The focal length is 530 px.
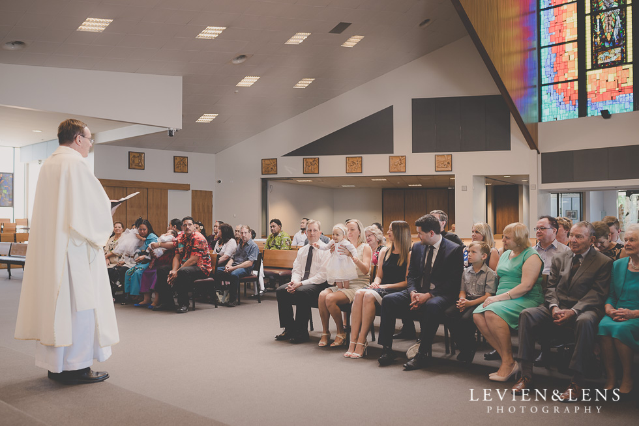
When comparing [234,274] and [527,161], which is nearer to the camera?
[234,274]

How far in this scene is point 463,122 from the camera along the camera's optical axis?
46.6 feet

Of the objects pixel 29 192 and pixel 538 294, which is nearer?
pixel 538 294

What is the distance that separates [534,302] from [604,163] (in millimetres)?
10282

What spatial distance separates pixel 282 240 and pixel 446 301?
5.29 metres

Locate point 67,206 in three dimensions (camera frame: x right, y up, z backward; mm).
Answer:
(-1682, 41, -3508)

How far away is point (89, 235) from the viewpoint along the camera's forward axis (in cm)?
351

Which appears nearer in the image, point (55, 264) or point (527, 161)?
point (55, 264)

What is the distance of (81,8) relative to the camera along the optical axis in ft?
26.6

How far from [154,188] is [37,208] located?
40.1ft

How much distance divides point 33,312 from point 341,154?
40.0 ft

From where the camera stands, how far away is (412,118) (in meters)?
14.6

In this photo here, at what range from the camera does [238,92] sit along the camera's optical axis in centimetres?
1291

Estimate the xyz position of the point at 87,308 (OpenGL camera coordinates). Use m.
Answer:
(-1.52, -0.63, -3.45)

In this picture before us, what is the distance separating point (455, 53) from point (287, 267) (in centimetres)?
888

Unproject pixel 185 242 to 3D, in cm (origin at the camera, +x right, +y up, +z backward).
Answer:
(-188, -42, -737)

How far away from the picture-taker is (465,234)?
14281 millimetres

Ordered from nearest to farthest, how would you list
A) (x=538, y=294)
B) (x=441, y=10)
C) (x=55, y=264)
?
(x=55, y=264) < (x=538, y=294) < (x=441, y=10)

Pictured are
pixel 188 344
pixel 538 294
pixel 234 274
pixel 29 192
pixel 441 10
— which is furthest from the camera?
pixel 29 192

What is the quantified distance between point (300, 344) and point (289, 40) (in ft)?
25.0

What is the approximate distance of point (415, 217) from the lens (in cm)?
1880

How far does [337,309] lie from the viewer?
4.98 m

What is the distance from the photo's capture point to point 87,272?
353 cm
